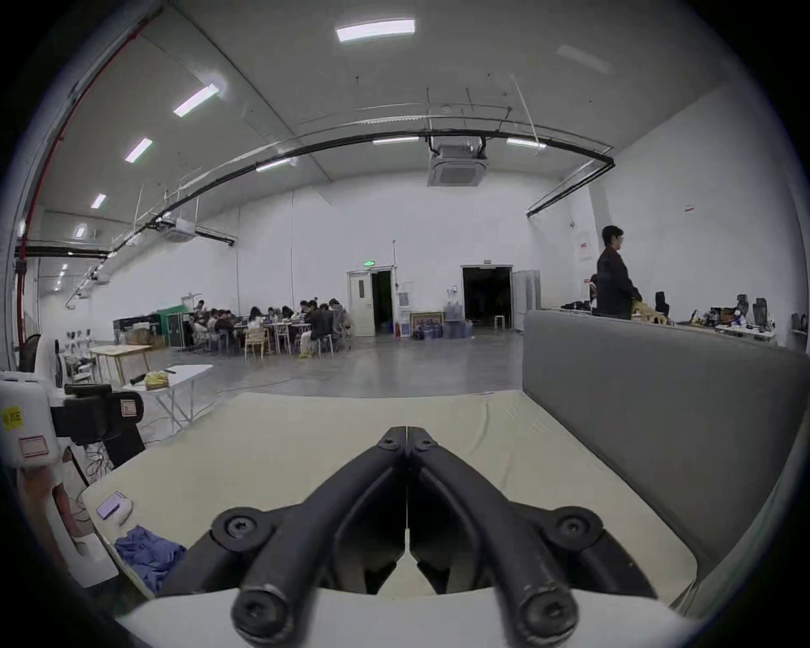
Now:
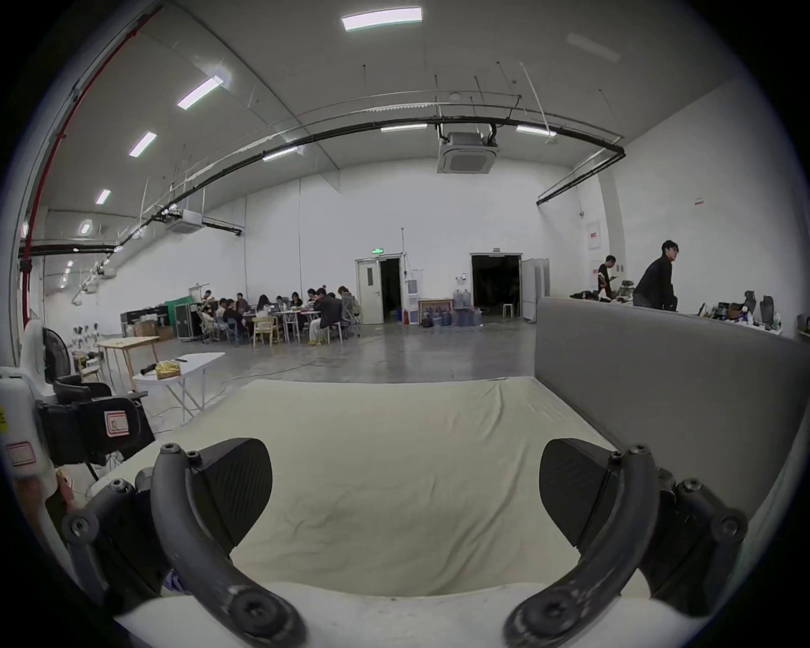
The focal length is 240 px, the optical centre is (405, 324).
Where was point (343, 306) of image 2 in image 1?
[334, 319]
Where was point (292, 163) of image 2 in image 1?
[285, 175]
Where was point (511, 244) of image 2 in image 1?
[501, 256]
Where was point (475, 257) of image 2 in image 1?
[466, 269]
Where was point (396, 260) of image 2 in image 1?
[388, 272]
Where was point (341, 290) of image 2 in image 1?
[332, 302]
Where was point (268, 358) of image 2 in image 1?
[259, 370]
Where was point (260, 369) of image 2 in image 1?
[250, 381]
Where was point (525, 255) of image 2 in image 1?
[515, 266]
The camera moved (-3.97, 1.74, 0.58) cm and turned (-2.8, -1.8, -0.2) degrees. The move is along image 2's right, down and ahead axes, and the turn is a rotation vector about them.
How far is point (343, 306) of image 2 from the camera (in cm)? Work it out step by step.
In image 1: (334, 319)
Lens distortion: small
With the camera's turn undone = (334, 319) rotated by (2.8, 1.8, 0.2) degrees = (342, 307)
Disparity in x = 342 - 343 = -1 px, too small to triangulate
Depth by eye: about 541.7 cm
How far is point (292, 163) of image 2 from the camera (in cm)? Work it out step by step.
In image 1: (285, 175)
Lens distortion: too large to triangulate
Depth by eye: about 580.2 cm
